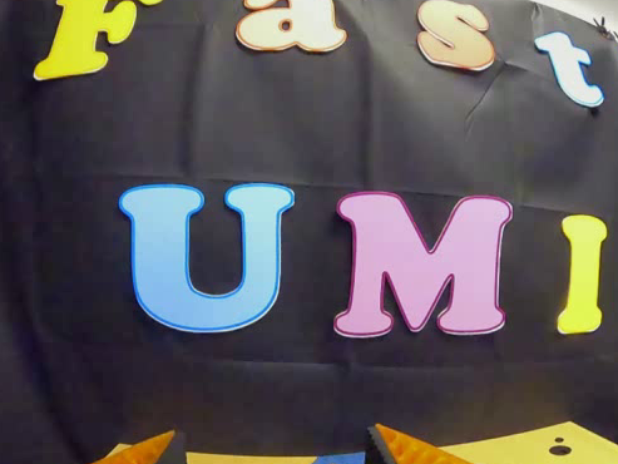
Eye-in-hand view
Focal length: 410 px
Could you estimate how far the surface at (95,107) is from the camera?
684 mm.
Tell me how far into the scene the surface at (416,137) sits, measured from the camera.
745 mm.
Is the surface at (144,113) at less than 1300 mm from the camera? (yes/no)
Yes.
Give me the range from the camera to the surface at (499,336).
722 mm.
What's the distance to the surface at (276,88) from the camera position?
737 mm.
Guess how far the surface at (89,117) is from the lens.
682 mm.
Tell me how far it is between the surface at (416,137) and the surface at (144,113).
529 mm.
